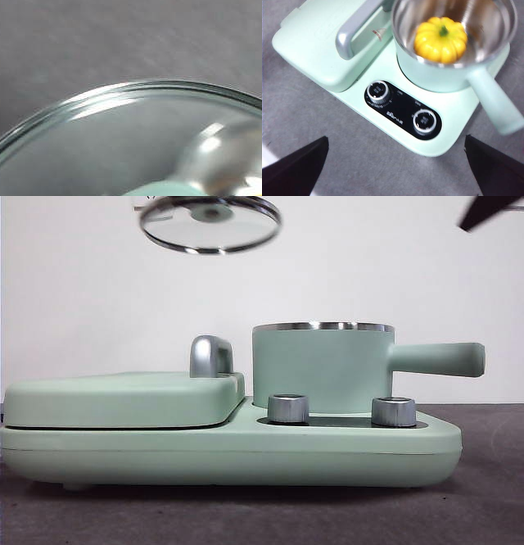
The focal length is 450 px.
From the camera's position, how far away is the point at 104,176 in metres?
0.170

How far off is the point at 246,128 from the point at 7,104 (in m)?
0.365

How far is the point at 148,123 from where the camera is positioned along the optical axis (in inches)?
7.11

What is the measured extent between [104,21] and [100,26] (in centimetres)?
1.0

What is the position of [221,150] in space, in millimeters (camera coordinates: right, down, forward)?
(36, 21, 175)

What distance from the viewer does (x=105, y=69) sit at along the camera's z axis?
0.528 metres

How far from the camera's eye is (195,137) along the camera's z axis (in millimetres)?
180

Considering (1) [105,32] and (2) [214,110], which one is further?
(1) [105,32]

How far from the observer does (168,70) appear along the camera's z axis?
52.9cm

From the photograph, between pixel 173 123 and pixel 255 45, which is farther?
pixel 255 45

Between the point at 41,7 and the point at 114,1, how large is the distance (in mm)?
94

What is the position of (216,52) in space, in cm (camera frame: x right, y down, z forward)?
(10.5, -5.6, 55.1)

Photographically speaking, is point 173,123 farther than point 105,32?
No

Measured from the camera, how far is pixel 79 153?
0.560ft

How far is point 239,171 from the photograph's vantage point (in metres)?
0.169

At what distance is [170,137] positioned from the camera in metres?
0.180

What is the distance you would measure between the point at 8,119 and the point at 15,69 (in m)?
0.069

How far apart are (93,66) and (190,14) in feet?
0.509

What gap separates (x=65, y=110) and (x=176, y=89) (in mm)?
45

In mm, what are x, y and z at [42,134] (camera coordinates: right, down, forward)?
(-33, 14, 171)

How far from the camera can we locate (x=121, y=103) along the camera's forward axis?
181 mm
